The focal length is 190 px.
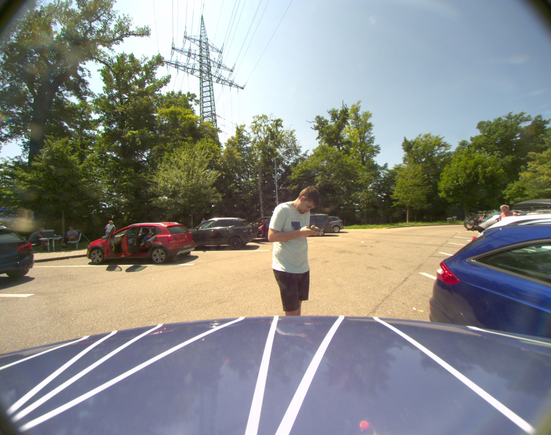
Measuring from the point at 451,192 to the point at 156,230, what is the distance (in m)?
32.7

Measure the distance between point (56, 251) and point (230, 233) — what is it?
1117cm

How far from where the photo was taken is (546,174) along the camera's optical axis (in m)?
13.4

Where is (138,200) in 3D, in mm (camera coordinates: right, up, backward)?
(-14413, 2001, -20168)

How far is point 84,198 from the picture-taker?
12195 mm

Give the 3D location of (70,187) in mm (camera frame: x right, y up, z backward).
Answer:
(-12901, 2000, -12101)

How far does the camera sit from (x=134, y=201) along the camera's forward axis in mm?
19640

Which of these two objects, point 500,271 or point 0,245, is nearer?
point 500,271

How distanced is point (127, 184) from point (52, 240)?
13.3 metres

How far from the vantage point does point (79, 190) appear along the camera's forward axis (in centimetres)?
1201

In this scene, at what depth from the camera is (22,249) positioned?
17.9 feet

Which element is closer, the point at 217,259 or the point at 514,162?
the point at 217,259

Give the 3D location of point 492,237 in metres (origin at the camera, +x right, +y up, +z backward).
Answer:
(4.08, -0.34, -3.66)

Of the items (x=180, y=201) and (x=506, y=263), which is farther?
(x=180, y=201)

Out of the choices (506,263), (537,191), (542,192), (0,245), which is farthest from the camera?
(537,191)

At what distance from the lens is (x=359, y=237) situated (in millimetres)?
13931

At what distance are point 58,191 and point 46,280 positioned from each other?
8.56 metres

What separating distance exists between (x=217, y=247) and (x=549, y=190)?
74.2 feet

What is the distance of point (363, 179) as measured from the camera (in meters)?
27.3

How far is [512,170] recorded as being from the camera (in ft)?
151

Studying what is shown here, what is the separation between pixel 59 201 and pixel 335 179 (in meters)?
27.1

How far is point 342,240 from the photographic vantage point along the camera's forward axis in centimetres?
1281

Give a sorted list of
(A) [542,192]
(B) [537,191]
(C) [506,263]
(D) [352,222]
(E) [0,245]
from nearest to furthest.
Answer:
(C) [506,263]
(E) [0,245]
(A) [542,192]
(B) [537,191]
(D) [352,222]
